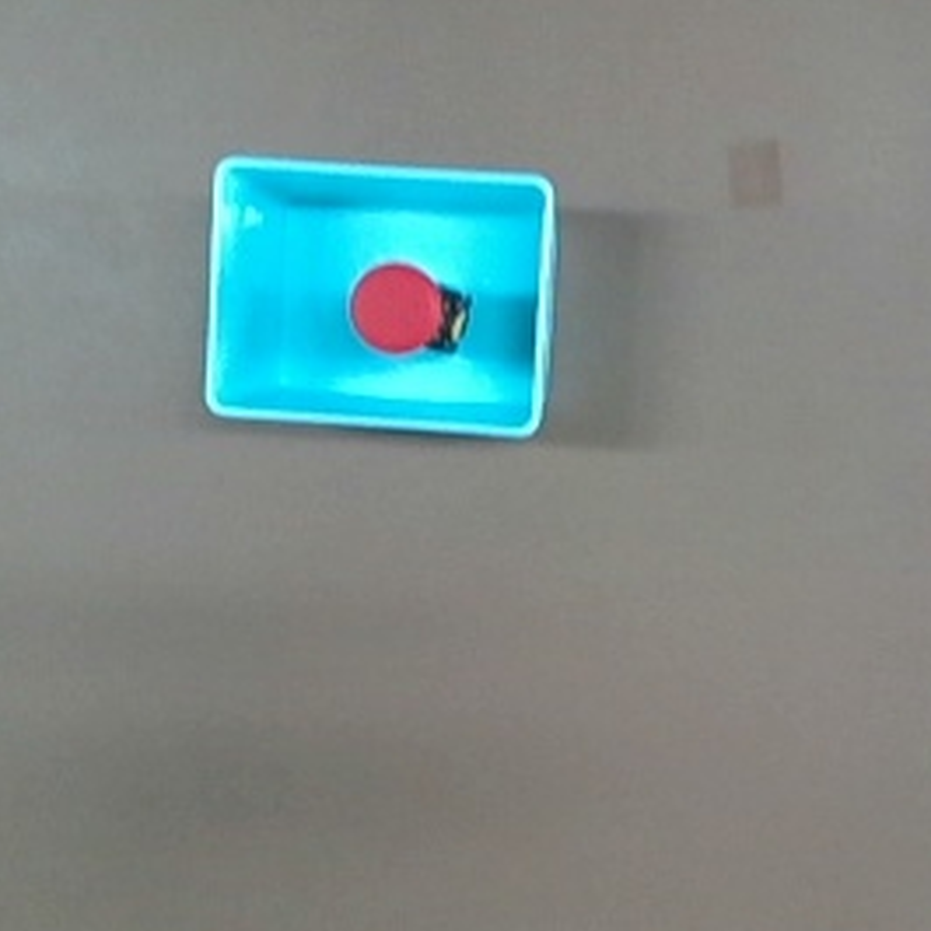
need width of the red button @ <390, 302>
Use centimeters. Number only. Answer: 3.7
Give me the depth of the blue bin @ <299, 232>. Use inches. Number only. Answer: 24.7
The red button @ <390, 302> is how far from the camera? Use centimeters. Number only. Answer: 55.5
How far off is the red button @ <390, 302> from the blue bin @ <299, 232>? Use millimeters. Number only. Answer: 101
